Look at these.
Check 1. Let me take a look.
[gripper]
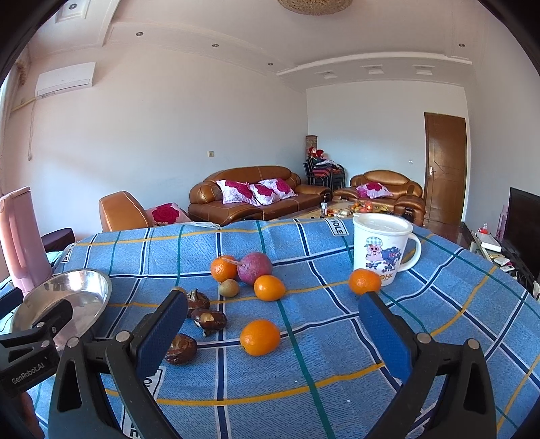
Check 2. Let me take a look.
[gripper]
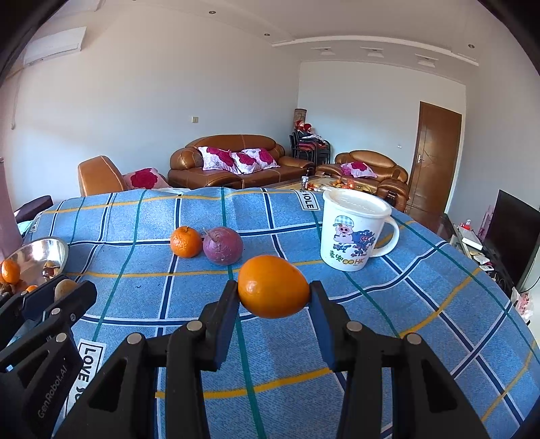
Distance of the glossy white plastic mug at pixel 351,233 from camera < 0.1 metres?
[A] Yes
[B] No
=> B
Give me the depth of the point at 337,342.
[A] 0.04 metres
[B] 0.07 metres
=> B
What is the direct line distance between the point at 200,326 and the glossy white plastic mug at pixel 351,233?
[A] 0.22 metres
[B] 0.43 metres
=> A
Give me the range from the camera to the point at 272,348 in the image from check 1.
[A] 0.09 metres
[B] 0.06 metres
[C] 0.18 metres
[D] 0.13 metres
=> C
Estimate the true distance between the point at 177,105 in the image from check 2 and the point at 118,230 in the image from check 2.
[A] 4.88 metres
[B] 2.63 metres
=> B
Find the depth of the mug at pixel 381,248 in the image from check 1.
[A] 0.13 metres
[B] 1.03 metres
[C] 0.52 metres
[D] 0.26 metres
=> D
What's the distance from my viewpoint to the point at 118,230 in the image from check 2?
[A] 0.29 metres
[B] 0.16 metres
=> A
